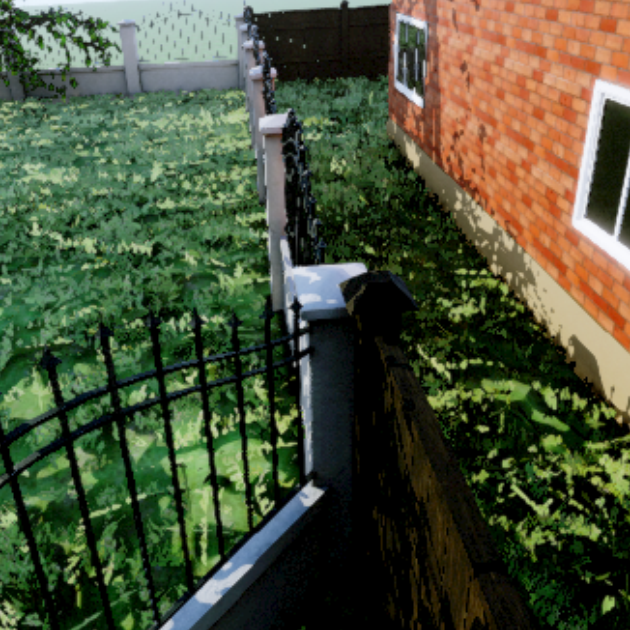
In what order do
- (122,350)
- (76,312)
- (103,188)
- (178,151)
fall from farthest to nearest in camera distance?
(178,151) > (103,188) > (76,312) > (122,350)

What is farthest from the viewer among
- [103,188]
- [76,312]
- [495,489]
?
[103,188]

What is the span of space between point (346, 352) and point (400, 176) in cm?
854

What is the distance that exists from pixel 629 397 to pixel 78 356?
5509mm

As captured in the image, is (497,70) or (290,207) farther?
(497,70)

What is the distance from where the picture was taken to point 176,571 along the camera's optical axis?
4.71 metres

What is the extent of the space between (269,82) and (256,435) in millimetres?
4366

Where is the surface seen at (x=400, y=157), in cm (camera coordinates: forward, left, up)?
(1195, -165, 312)

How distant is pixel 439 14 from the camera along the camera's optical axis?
9.16 metres

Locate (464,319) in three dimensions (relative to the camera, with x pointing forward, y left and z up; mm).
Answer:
(7386, -1691, -4)

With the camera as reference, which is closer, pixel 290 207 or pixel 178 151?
pixel 290 207

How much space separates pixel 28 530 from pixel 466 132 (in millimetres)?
7884

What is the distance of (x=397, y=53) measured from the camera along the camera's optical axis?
38.3ft

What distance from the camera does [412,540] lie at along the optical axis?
2710mm

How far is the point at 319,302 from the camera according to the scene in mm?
3325

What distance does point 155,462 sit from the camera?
560 cm

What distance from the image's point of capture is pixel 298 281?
3536 millimetres

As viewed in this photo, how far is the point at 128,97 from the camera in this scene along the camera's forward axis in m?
18.8

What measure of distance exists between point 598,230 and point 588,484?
2198 millimetres

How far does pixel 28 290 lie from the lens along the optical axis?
818 cm

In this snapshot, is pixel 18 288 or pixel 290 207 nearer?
pixel 290 207

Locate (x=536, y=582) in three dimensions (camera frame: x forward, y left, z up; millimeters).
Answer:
(4472, -1414, -1701)

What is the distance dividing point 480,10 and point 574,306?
403cm
